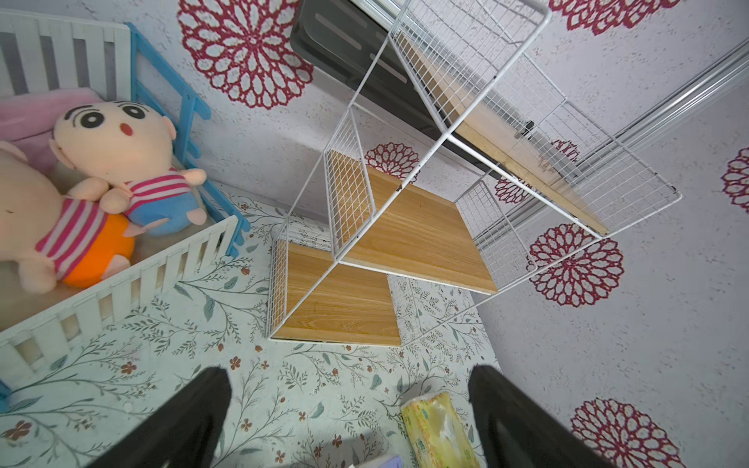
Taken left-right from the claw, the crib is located twenty-nine centimetres left.
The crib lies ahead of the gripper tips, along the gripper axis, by fifteen centimetres.
